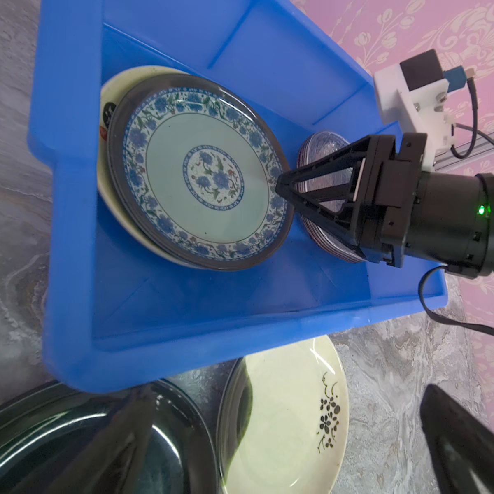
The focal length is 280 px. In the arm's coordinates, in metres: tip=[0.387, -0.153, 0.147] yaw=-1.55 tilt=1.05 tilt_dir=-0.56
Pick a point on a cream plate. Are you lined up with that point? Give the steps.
Cream plate: at (283, 412)
Spot straight below the gripper: (160, 377)
Gap right in the picture ≈ 0.119 m
Gap up in the picture ≈ -0.035 m
Picture right, in the arm's axes = (cos(yaw), sin(yaw)) = (cos(-1.55), sin(-1.55)) = (0.021, -1.000)
Picture up, in the arm's axes = (-sin(yaw), cos(yaw)) = (1.000, 0.021)
Move = gap right * picture right + gap up * picture up = 0.119 * (0.021, -1.000) + (-0.035) * (1.000, 0.021) = (-0.033, -0.120) m
Target = tip + move = (0.387, -0.153) + (-0.033, -0.120) = (0.354, -0.273) m
Length of the move = sqrt((-0.033)^2 + (-0.120)^2) = 0.124 m
Lined up (within 0.02 m)? 0.124 >= 0.02, so no
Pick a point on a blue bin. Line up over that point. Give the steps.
Blue bin: at (143, 318)
Spot straight below the gripper: (160, 377)
Gap right in the picture ≈ -0.011 m
Gap up in the picture ≈ 0.034 m
Picture right, in the arm's axes = (cos(yaw), sin(yaw)) = (cos(-1.55), sin(-1.55)) = (0.021, -1.000)
Picture up, in the arm's axes = (-sin(yaw), cos(yaw)) = (1.000, 0.021)
Move = gap right * picture right + gap up * picture up = -0.011 * (0.021, -1.000) + 0.034 * (1.000, 0.021) = (0.034, 0.012) m
Target = tip + move = (0.387, -0.153) + (0.034, 0.012) = (0.421, -0.141) m
Length of the move = sqrt(0.034^2 + 0.012^2) = 0.036 m
Lined up already (within 0.02 m)? 0.036 >= 0.02, so no
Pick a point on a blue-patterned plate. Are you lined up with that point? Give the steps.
Blue-patterned plate: at (197, 161)
Spot straight below the gripper: (160, 377)
Gap right in the picture ≈ 0.006 m
Gap up in the picture ≈ 0.148 m
Picture right, in the arm's axes = (cos(yaw), sin(yaw)) = (cos(-1.55), sin(-1.55)) = (0.021, -1.000)
Picture up, in the arm's axes = (-sin(yaw), cos(yaw)) = (1.000, 0.021)
Move = gap right * picture right + gap up * picture up = 0.006 * (0.021, -1.000) + 0.148 * (1.000, 0.021) = (0.148, -0.003) m
Target = tip + move = (0.387, -0.153) + (0.148, -0.003) = (0.535, -0.156) m
Length of the move = sqrt(0.148^2 + (-0.003)^2) = 0.148 m
Lined up (within 0.02 m)? 0.148 >= 0.02, so no
